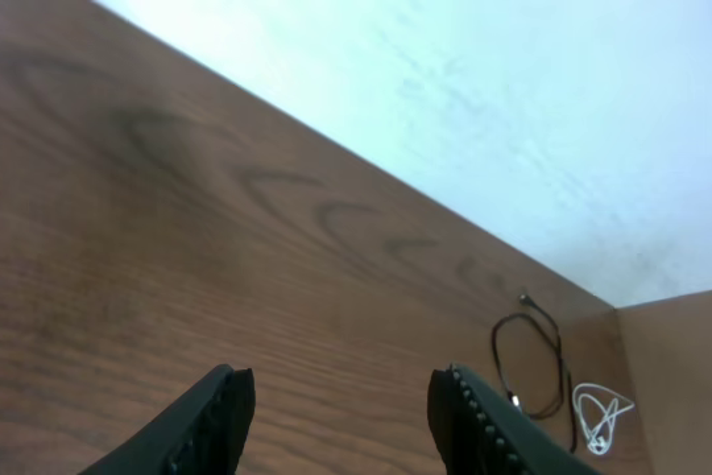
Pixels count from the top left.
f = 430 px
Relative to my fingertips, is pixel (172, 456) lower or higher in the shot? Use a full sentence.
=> Pixel (172, 456) is lower in the shot.
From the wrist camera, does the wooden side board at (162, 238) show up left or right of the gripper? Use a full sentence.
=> Measured against the claw, the wooden side board at (162, 238) lies left.
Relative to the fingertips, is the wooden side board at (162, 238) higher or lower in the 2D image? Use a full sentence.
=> The wooden side board at (162, 238) is higher in the 2D image.
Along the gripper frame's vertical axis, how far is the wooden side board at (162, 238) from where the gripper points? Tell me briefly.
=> You'd move 7.8 cm down.
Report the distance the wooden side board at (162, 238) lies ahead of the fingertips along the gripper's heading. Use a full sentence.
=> For the fingertips to be even with the wooden side board at (162, 238), the arm must advance 23.4 cm.
